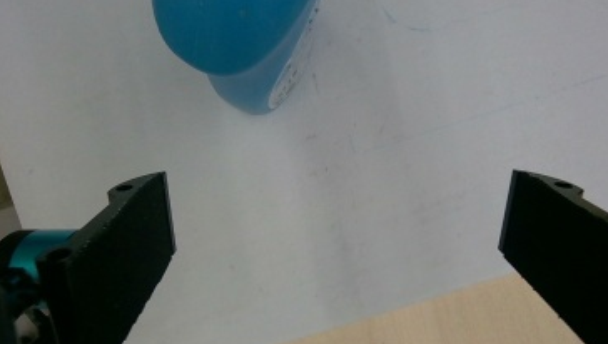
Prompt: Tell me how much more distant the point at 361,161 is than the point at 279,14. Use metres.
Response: Approx. 0.164 m

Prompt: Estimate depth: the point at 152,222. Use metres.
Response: Approx. 0.089 m

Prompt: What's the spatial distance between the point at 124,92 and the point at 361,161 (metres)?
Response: Approx. 0.182 m

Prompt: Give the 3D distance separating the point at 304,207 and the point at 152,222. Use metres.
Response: Approx. 0.189 m

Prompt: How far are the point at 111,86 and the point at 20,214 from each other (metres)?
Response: Approx. 0.117 m

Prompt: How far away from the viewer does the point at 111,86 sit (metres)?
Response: Approx. 0.261 m

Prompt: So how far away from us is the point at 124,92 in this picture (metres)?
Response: Approx. 0.261 m

